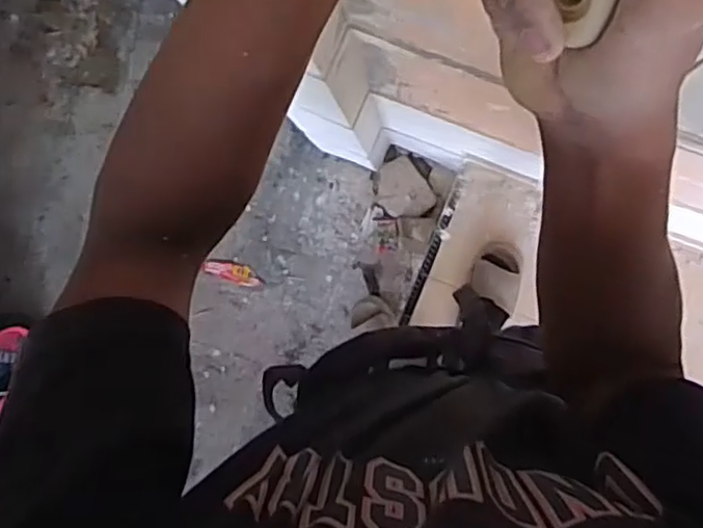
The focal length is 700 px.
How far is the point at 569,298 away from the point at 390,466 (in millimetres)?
135

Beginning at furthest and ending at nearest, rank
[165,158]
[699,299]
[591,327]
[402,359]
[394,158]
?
1. [394,158]
2. [699,299]
3. [402,359]
4. [591,327]
5. [165,158]

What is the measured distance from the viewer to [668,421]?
1.205 feet

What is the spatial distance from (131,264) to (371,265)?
1.525 m

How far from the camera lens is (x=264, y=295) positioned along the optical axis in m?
1.920

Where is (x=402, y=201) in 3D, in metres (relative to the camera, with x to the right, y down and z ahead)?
(0.132, -0.163, 1.809)

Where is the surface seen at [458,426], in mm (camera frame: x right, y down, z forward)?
(63, 95, 408)

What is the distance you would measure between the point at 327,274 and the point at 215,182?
1551mm

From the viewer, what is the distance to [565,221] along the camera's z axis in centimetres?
33.7

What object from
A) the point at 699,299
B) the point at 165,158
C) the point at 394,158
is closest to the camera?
the point at 165,158

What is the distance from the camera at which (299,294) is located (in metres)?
1.905

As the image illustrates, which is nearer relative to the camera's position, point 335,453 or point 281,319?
point 335,453

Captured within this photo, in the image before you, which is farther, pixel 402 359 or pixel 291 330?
pixel 291 330

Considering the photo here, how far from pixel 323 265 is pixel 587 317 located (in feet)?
4.964

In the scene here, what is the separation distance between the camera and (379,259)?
1.850 meters

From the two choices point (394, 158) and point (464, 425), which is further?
point (394, 158)

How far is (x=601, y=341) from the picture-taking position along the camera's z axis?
382mm

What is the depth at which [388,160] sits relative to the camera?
180.3 centimetres

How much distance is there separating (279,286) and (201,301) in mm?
224

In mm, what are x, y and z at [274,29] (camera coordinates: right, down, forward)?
(-28, -86, 254)

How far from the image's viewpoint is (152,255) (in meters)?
0.341

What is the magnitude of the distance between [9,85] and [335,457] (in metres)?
2.010

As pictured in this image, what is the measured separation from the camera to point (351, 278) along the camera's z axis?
6.140 ft
